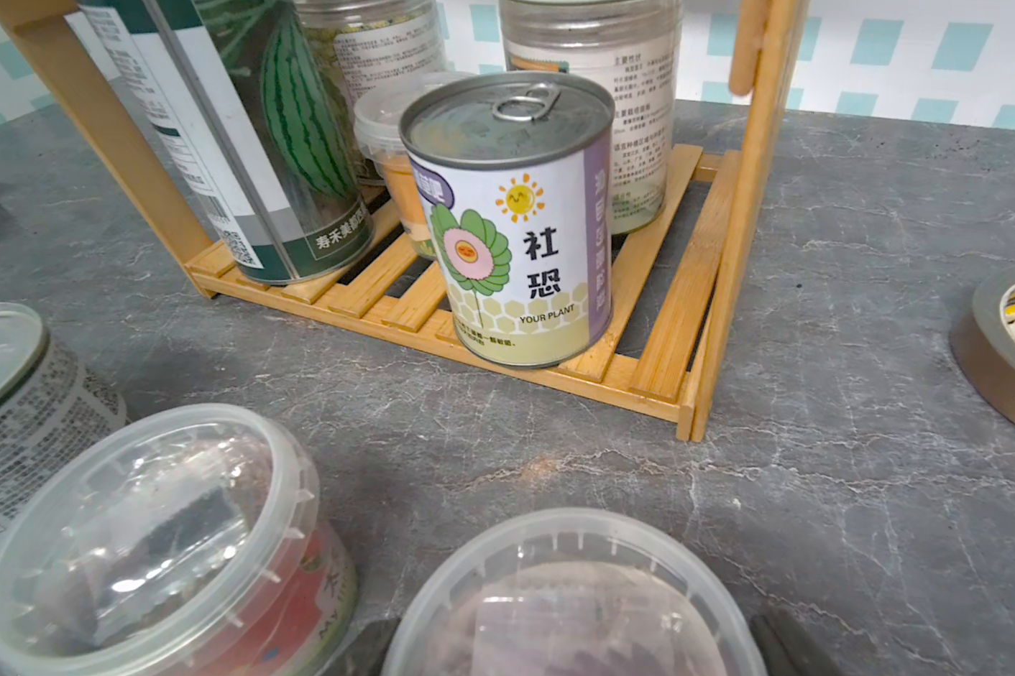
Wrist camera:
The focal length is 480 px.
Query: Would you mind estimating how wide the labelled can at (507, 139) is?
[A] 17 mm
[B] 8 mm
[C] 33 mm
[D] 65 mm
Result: D
